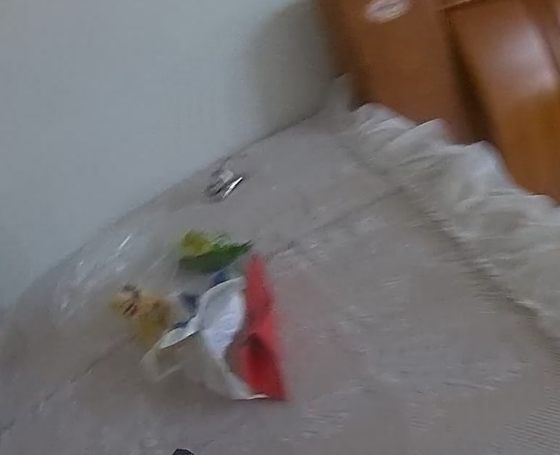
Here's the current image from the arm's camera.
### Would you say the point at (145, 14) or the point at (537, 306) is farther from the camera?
point at (145, 14)

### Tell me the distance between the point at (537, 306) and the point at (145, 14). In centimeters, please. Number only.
59.0

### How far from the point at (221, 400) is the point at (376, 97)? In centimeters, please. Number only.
43.3

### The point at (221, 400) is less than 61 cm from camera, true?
Yes

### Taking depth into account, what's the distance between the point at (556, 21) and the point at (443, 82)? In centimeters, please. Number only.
23.2

